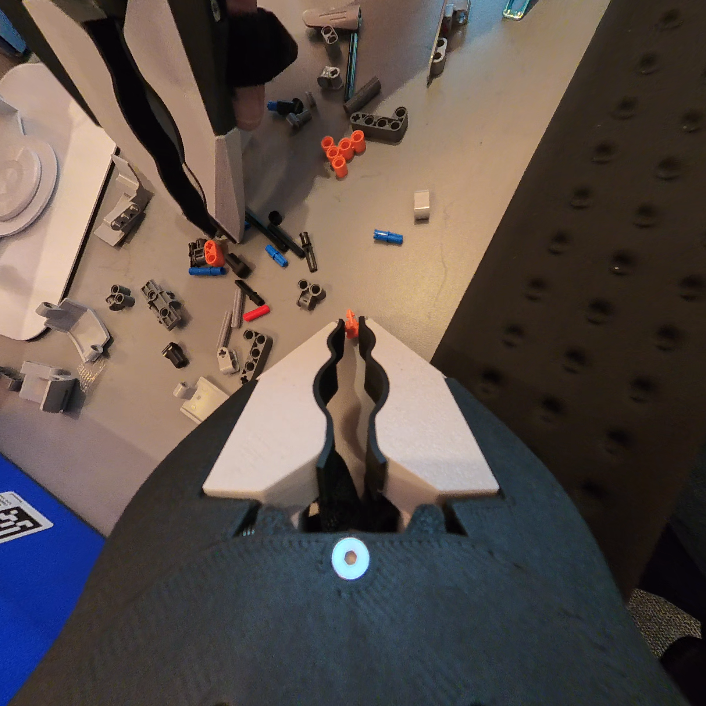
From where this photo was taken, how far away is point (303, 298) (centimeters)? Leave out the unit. 16.5
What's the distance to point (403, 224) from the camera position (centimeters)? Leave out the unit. 16.3
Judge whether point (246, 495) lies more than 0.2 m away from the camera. No
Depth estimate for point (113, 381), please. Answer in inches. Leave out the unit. 7.6
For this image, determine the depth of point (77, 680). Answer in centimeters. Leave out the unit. 3.8
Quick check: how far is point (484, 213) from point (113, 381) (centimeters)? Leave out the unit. 24.6
